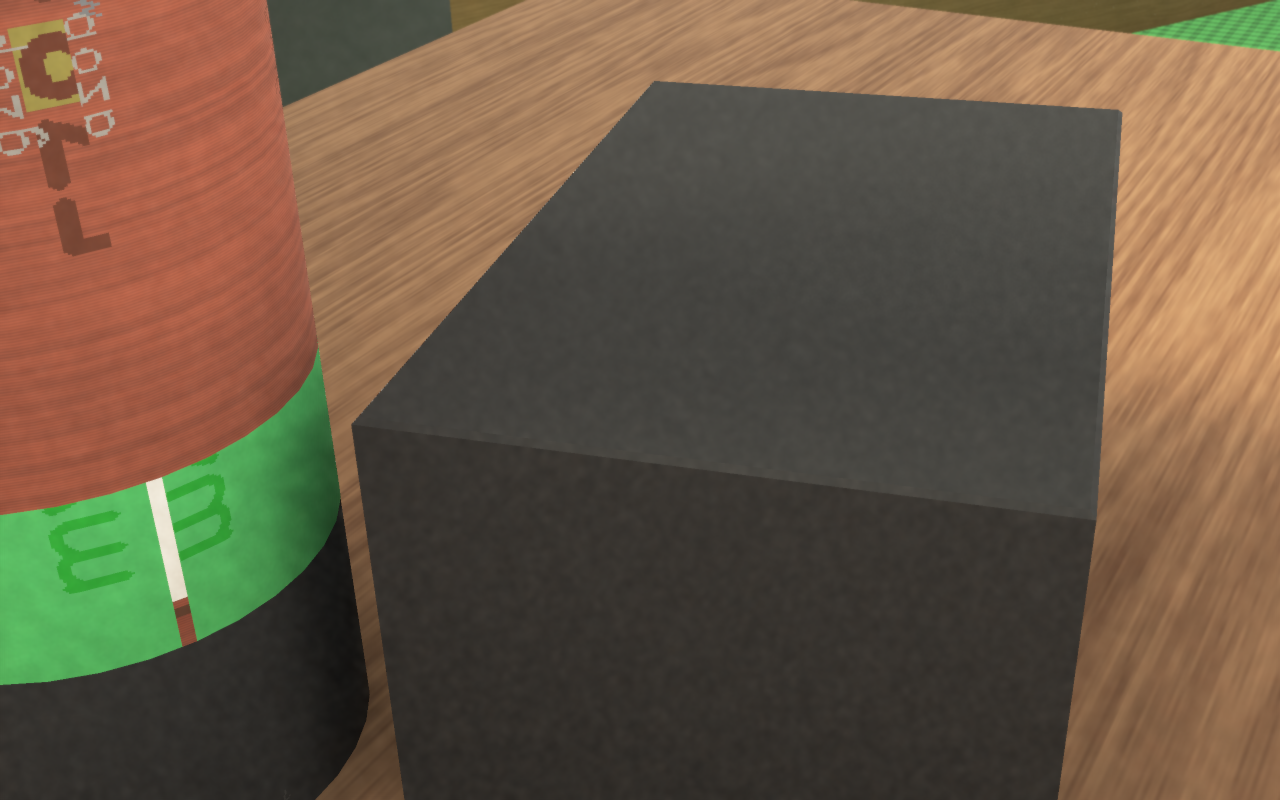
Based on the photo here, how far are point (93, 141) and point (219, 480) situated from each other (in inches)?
1.97

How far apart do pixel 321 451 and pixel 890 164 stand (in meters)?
0.110

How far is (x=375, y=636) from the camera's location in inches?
10.89

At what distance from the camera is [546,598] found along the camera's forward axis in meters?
0.202

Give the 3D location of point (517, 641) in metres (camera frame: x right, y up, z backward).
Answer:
(-0.016, -0.032, -0.207)

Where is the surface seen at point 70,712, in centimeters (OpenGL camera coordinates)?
(-7.7, -4.2, -20.9)

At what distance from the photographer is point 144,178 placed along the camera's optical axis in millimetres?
183

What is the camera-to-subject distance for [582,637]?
20.3 cm

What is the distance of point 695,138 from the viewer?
0.282m

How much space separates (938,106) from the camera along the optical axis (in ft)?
0.962

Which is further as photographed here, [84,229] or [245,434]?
[245,434]

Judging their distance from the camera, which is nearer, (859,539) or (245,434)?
(859,539)

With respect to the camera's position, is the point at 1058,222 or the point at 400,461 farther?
the point at 1058,222

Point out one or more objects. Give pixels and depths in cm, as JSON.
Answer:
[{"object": "box", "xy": [758, 461], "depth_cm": 18.5}]

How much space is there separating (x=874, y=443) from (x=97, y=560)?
0.330ft

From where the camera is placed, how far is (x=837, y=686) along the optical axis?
7.68 inches

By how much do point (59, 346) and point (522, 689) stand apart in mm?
75

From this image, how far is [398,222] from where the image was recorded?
44.2 centimetres
